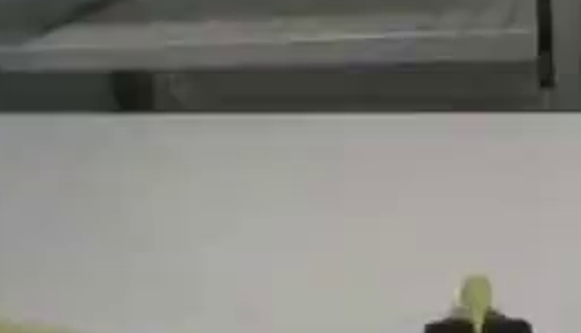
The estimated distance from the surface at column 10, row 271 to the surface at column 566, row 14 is 1.073 meters.
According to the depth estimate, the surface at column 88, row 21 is 1.476 meters from the camera.
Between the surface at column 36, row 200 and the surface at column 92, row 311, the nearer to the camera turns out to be the surface at column 92, row 311.
